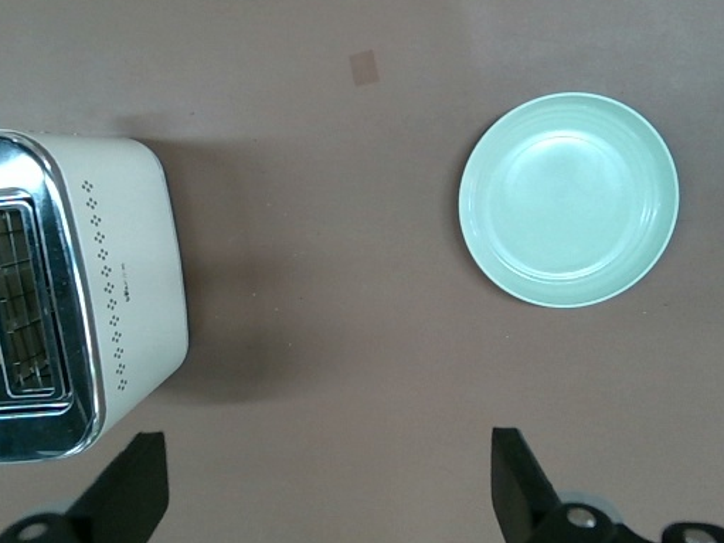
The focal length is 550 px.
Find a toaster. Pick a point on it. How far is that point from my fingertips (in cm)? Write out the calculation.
Where the fingertips would meet: pixel (332, 442), depth ≈ 16.4 cm
Toaster: pixel (65, 217), depth ≈ 38.3 cm
Ahead = object depth − fingertip depth = 38.3 − 16.4 = 21.9 cm
Right of the fingertips ≈ -20.1 cm
Down from the fingertips ≈ -7.4 cm
Distance = √(ahead² + right² + down²) = √(21.9² + (-20.1)² + (-7.4)²) = 30.6 cm
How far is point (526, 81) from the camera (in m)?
0.516
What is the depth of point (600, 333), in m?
0.544
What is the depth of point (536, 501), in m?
0.114
